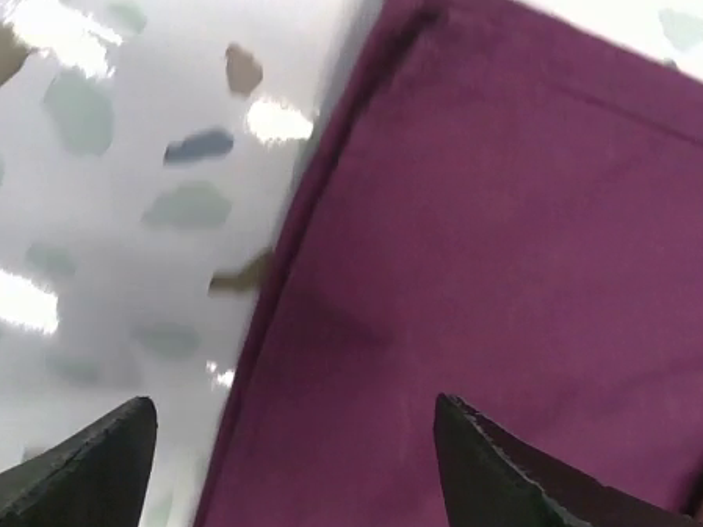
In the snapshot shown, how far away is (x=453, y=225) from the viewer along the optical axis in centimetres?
16.4

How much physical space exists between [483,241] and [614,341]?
57 millimetres

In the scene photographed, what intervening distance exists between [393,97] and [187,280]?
0.068 meters

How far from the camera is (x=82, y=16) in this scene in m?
0.130

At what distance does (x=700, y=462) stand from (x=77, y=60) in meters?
0.228

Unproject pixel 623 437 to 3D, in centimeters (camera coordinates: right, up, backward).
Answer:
(8.9, -5.7, -19.9)

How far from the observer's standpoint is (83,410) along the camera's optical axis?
0.153m

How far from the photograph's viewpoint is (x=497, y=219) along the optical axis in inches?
6.58

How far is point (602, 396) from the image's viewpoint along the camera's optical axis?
0.631ft

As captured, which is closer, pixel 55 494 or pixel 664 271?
pixel 55 494

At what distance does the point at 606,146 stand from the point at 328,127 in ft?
0.254

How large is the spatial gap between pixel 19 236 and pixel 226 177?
50 mm

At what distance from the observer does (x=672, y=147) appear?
174 mm

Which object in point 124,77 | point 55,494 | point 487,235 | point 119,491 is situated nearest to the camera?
point 55,494

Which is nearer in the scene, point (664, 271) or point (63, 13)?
point (63, 13)

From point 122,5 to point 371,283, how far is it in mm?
87

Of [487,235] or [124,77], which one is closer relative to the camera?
[124,77]

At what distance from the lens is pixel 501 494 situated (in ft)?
0.309

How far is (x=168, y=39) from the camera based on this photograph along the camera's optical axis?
0.444 ft

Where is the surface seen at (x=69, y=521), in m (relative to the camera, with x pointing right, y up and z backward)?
(-0.044, -0.040, -0.091)

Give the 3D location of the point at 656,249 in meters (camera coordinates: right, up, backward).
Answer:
(0.090, 0.004, -0.182)

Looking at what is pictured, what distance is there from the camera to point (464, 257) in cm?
16.7

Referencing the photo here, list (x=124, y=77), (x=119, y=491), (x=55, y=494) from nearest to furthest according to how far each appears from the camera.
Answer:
(x=55, y=494) < (x=119, y=491) < (x=124, y=77)
